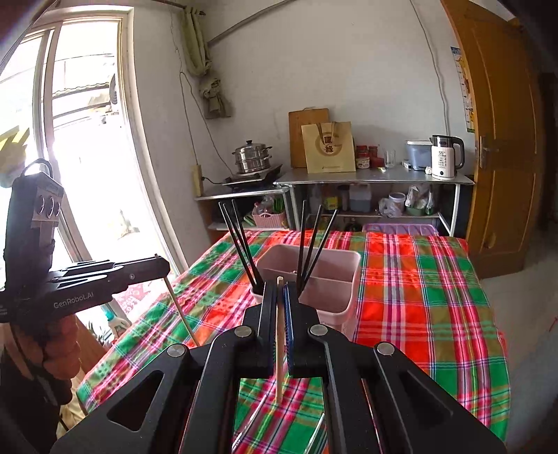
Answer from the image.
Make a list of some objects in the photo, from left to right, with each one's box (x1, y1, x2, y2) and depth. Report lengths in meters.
1. pink plastic basket: [252, 208, 288, 229]; 1.395 m
2. pink plastic basket: [257, 244, 361, 340]; 0.283 m
3. wooden cutting board: [288, 108, 330, 168]; 1.415 m
4. beige paper bag: [301, 122, 355, 173]; 1.213 m
5. clear drinking glass: [384, 149, 396, 168]; 1.233 m
6. white electric kettle: [431, 135, 465, 179]; 0.829 m

